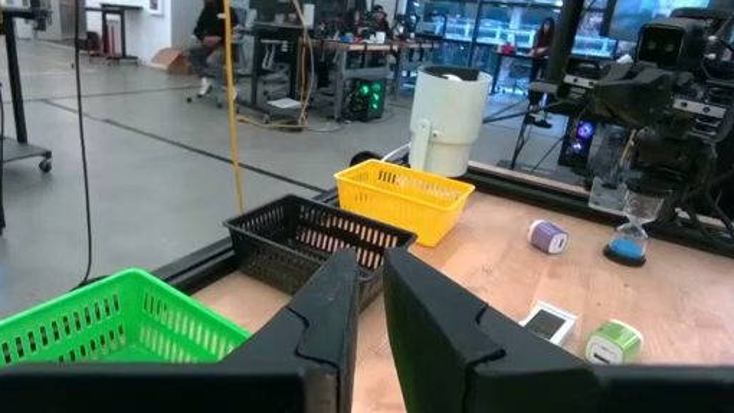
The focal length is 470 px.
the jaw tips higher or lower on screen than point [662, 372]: Higher.
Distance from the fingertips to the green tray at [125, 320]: 11 inches.
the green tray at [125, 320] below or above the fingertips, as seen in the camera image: Below.
